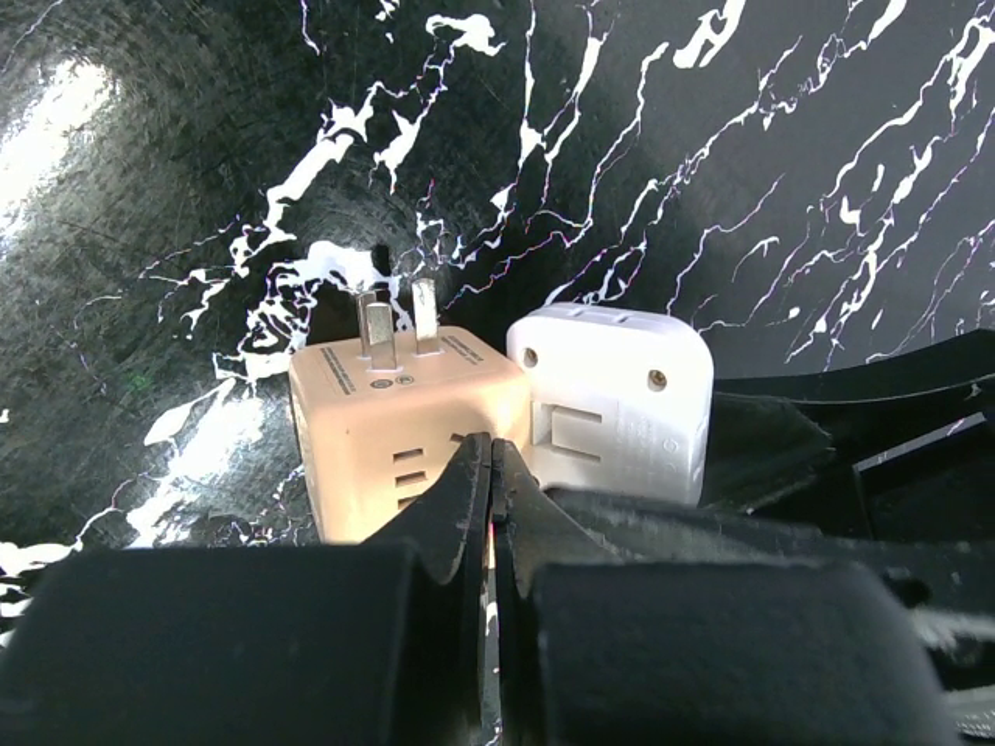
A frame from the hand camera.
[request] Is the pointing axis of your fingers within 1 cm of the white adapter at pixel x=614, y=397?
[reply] no
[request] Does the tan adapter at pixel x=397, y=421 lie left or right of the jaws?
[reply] Confirmed: left.
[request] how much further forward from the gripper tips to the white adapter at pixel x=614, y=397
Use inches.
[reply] Something like 0.7 in.
